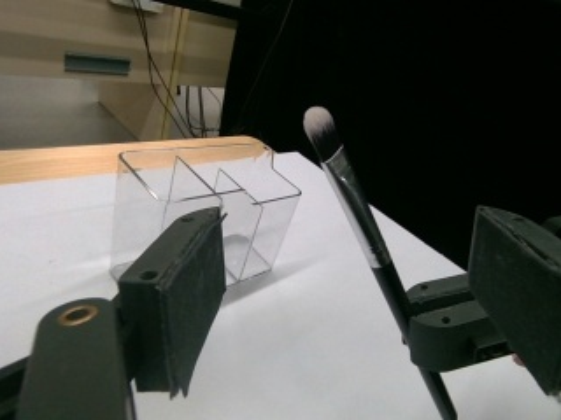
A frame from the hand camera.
Operator: Would you say the spot at pixel column 181, row 398 or the spot at pixel column 92, row 142 is farther from the camera?
Robot: the spot at pixel column 92, row 142
Operator: Which of the spot at pixel column 32, row 174 and the spot at pixel column 11, row 195 is at the greater distance from the camera?
Robot: the spot at pixel column 32, row 174
Operator: Please report the distance between the lens and the spot at pixel column 505, row 282. In m, please. Round it.
Robot: approximately 0.08 m
Operator: Guess how far the spot at pixel column 193, row 331 is from the lens. In m, please. Round it.
Robot: approximately 0.09 m
Operator: Depth of the spot at pixel column 270, row 20 from the viewer (m)? Round it.
Robot: approximately 1.26 m
Operator: Between the spot at pixel column 270, row 20 and the spot at pixel column 193, row 331, what's the distance (m)? Round it.
Robot: approximately 1.35 m
